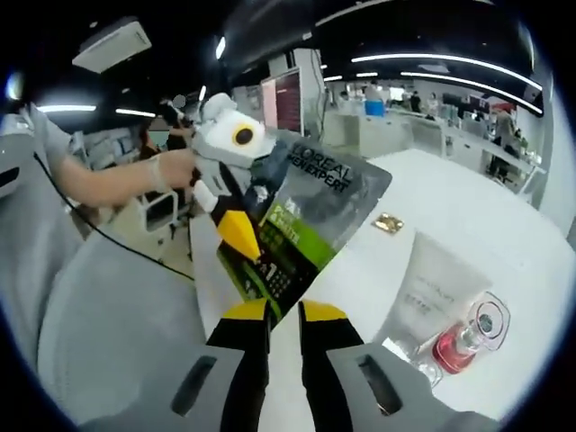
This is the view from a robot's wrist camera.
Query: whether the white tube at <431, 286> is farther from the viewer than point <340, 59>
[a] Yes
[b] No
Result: [b]
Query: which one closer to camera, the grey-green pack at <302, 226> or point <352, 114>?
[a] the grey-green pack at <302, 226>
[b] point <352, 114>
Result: [a]
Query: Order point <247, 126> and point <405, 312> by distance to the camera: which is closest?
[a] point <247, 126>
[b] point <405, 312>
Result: [b]
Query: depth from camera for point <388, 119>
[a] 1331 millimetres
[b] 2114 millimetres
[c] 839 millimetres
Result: [b]
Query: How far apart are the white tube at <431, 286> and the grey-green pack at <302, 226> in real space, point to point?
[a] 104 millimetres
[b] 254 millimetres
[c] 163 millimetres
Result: [a]
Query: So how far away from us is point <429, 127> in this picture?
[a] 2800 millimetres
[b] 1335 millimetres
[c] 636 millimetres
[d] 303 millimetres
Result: [b]
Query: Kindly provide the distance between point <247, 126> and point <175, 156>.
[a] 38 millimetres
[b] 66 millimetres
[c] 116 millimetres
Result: [c]
